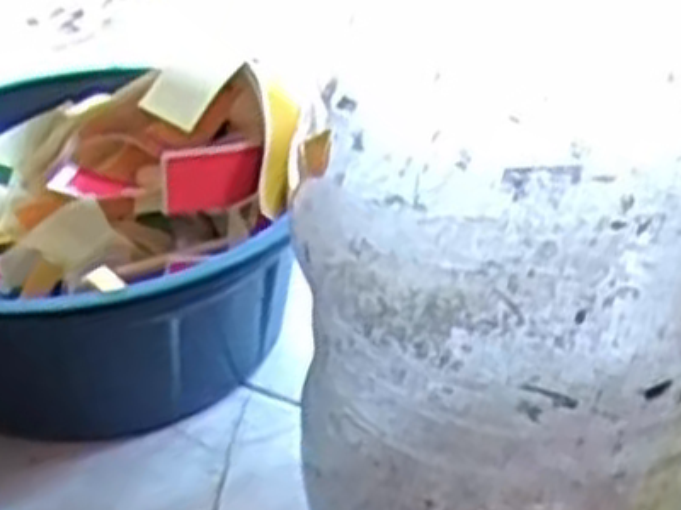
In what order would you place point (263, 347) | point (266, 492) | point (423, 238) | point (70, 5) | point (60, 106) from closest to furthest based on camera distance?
point (423, 238) < point (266, 492) < point (263, 347) < point (60, 106) < point (70, 5)

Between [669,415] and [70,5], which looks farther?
[70,5]

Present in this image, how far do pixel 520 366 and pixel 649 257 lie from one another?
71 mm

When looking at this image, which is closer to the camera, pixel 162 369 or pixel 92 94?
pixel 162 369

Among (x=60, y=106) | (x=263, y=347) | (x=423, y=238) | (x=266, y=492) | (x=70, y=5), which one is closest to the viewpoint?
(x=423, y=238)

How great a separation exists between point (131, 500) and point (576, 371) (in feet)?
1.220

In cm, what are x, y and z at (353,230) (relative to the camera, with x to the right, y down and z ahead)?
(0.6, -1.1, 57.5)

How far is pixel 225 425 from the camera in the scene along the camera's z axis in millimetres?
894

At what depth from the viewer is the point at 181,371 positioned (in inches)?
34.16

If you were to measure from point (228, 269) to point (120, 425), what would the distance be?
6.52 inches

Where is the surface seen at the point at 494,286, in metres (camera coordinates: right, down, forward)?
(0.063, 0.013, 0.543)

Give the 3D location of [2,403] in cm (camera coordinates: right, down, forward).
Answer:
(-22.3, 9.8, 85.6)

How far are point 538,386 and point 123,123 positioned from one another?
20.16 inches

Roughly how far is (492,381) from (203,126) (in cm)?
50.1

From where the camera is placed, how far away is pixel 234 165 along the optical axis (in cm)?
92.8

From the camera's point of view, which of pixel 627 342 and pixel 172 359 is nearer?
pixel 627 342

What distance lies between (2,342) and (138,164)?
235mm

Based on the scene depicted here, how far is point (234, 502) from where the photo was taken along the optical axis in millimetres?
820

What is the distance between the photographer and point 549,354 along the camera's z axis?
556 millimetres

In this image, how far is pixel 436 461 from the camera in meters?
0.613

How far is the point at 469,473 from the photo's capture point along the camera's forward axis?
610 millimetres

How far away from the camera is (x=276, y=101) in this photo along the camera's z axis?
94.1 cm

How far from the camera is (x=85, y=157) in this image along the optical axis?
39.47 inches
